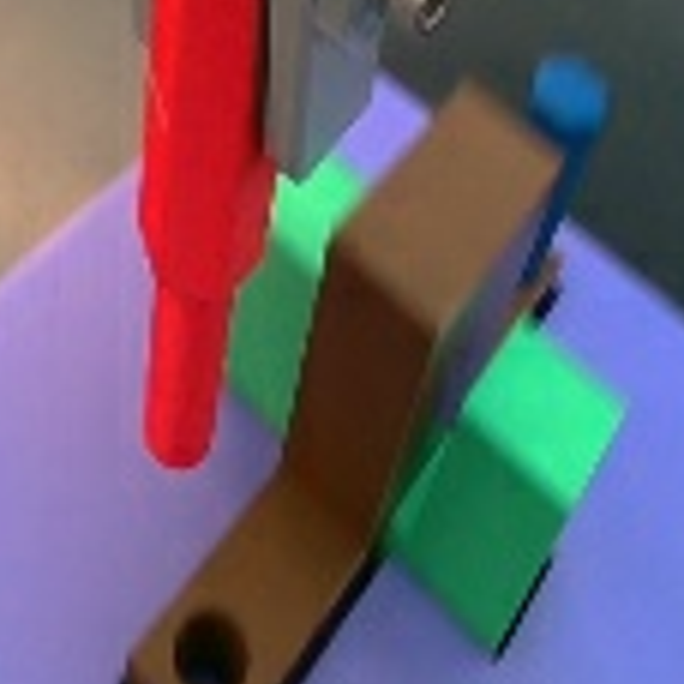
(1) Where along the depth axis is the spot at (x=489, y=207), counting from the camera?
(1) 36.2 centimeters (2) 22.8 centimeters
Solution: 2
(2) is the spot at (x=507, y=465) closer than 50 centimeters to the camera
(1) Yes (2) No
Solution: 1
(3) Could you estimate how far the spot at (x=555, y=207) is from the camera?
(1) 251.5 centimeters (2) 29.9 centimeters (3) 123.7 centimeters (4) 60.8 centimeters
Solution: 2
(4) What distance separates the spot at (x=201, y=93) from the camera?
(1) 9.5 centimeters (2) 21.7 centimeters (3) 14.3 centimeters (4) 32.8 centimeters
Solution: 3
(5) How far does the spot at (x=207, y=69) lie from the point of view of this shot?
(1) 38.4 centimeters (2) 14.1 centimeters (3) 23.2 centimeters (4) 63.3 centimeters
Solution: 2
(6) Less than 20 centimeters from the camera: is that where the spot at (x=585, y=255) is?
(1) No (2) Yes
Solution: 1
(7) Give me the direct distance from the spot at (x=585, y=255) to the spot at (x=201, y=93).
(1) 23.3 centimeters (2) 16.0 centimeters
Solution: 1
